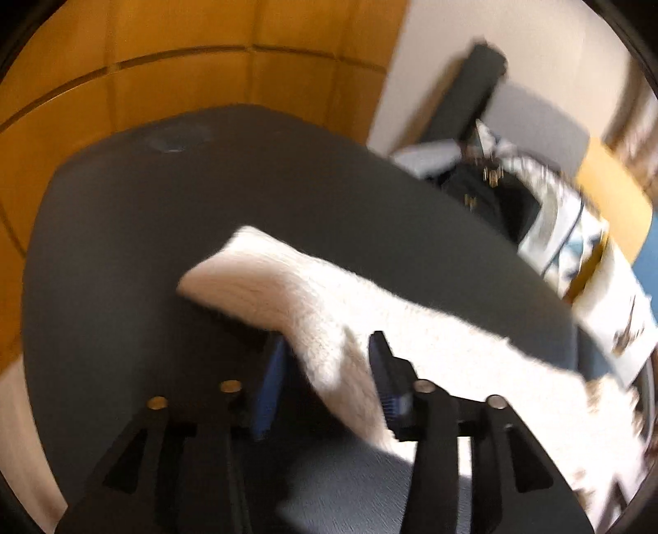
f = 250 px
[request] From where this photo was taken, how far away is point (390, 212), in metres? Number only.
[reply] 0.268
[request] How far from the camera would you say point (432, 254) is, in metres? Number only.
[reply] 0.235
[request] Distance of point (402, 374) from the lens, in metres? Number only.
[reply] 0.088
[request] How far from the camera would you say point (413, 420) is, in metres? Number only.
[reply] 0.071
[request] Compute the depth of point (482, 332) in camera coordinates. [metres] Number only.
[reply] 0.176
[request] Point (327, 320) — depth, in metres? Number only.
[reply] 0.146
